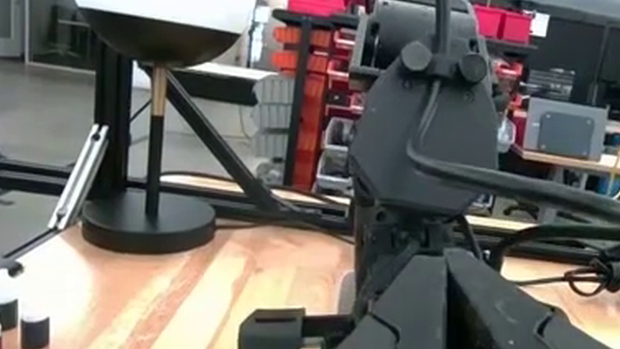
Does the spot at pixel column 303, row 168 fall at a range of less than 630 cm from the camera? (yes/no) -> yes
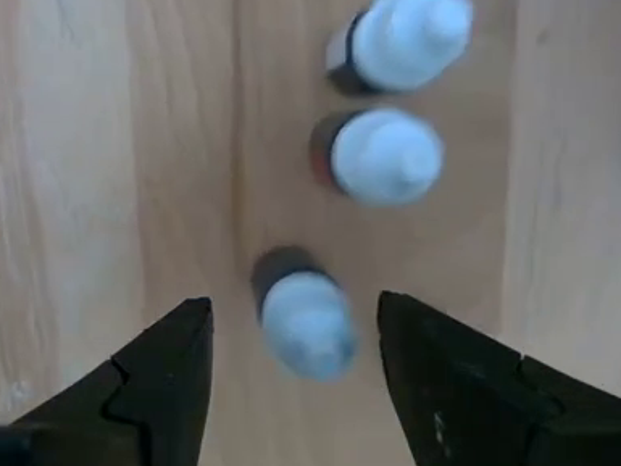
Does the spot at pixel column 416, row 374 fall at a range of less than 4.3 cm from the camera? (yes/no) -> no
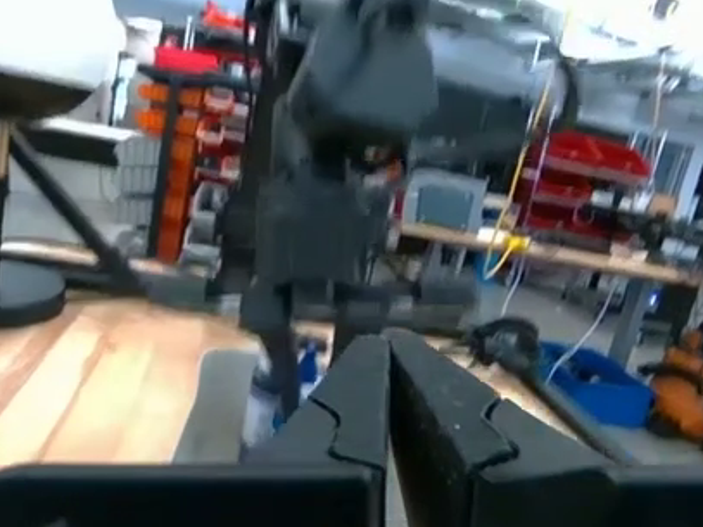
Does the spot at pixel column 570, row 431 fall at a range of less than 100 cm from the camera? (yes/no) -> yes
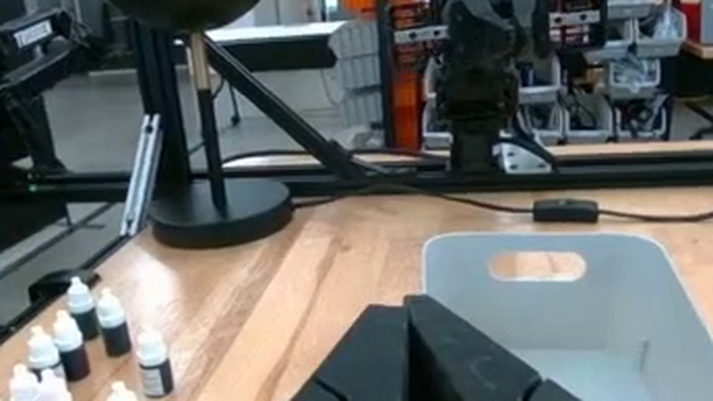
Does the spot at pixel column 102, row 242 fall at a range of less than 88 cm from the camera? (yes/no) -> yes
